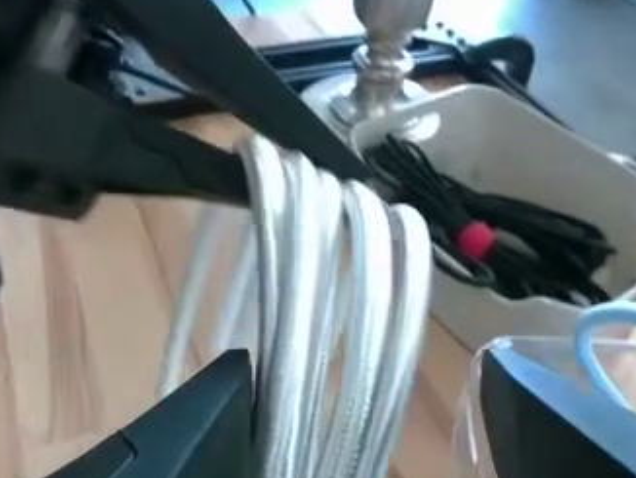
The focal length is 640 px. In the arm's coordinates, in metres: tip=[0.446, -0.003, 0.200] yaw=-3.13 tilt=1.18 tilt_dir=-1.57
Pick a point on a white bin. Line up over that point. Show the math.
White bin: pixel (502, 145)
Spot straight below the gripper: (384, 383)
Offset right in the image ≈ 0.121 m
Offset up in the image ≈ 0.329 m
Image right, in the arm's axes = (cos(yaw), sin(yaw)) = (cos(-3.13), sin(-3.13)) = (-1.000, -0.012)
Image up, in the arm's axes = (-sin(yaw), cos(yaw)) = (0.012, -1.000)
Move = offset right · image right + offset up · image up = 0.121 · (-1.000, -0.012) + 0.329 · (0.012, -1.000) = (-0.117, -0.330) m
Target = tip + move = (0.446, -0.003) + (-0.117, -0.330) = (0.329, -0.333) m
Length of the move = √((-0.117)² + (-0.330)²) = 0.350 m
Already lined up (within 0.02 m)? 0.350 ≥ 0.02, so no
